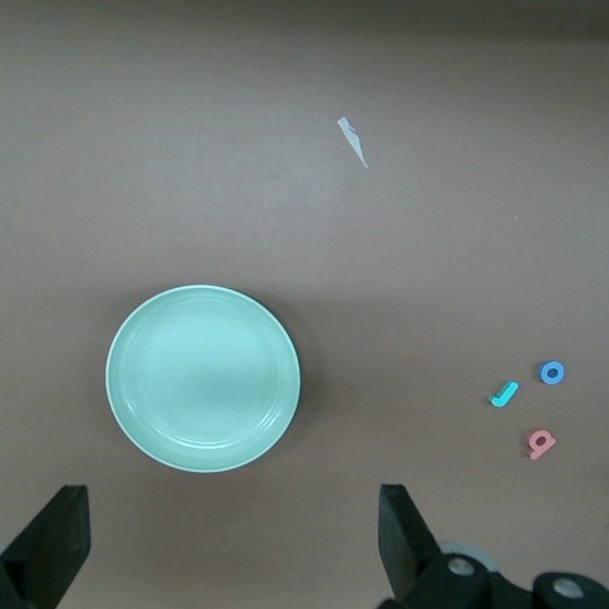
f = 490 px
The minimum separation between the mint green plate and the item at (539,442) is 25.8cm.
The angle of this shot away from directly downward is 9°.
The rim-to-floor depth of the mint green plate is 2.0cm.
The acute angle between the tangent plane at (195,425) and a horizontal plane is 1°.
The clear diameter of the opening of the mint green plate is 18.6cm.
